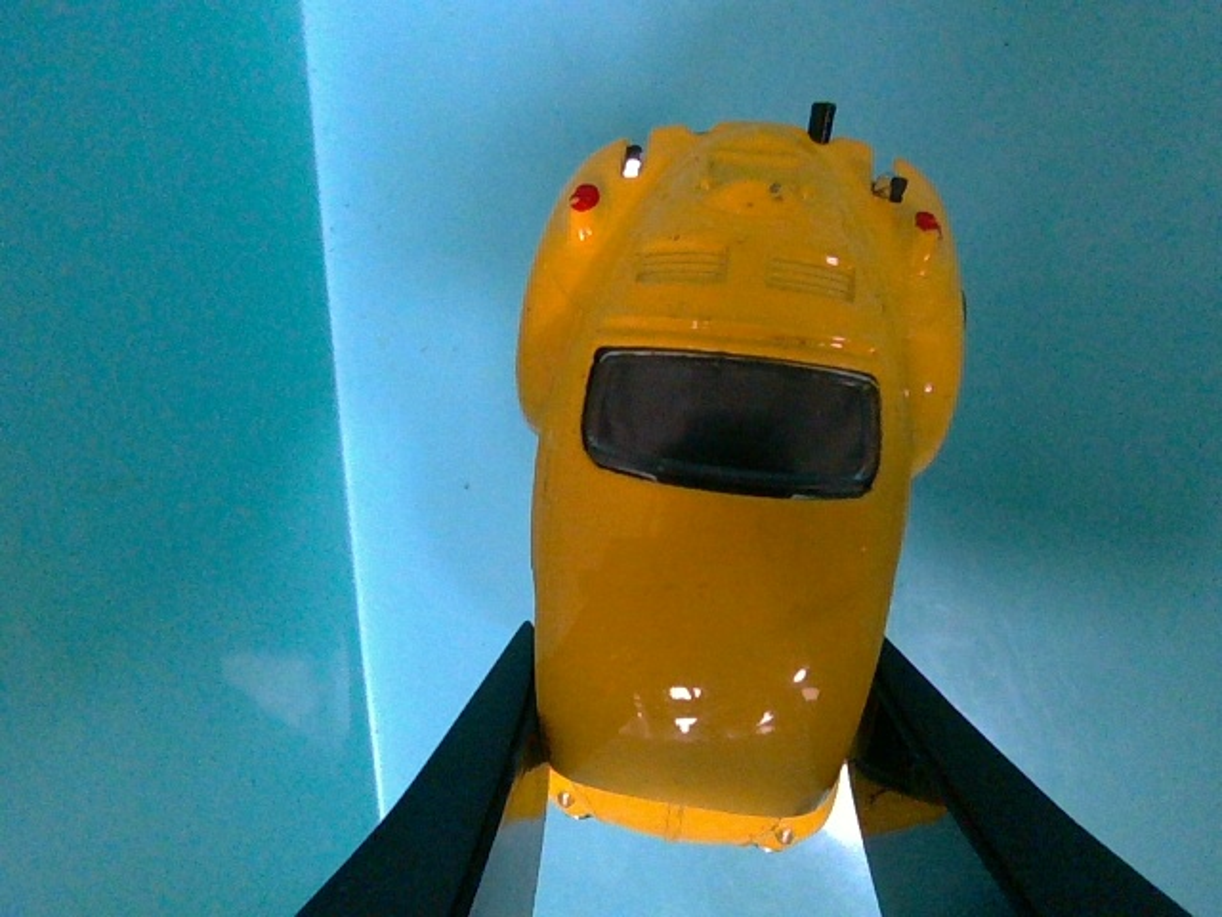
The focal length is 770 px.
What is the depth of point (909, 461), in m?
0.072
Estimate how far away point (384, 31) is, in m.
0.145
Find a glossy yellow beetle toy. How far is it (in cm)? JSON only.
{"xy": [739, 348], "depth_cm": 6.8}
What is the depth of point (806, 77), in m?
0.123
